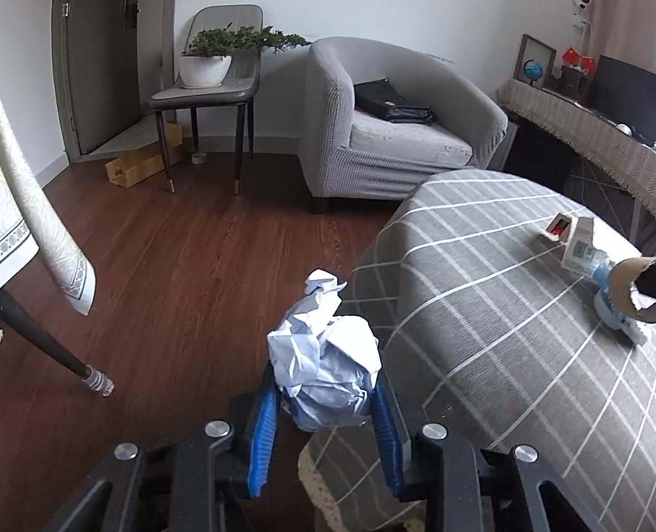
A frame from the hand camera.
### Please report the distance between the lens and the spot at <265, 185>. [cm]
Approximately 131.7 cm.

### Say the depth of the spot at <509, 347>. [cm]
It's about 15.3 cm away.

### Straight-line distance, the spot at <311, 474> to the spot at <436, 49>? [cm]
That's roughly 171.4 cm.

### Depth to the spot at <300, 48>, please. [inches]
Depth: 48.3 in.

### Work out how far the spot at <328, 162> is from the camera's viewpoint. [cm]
Estimated at 98.6 cm.

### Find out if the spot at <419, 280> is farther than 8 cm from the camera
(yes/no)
Yes.

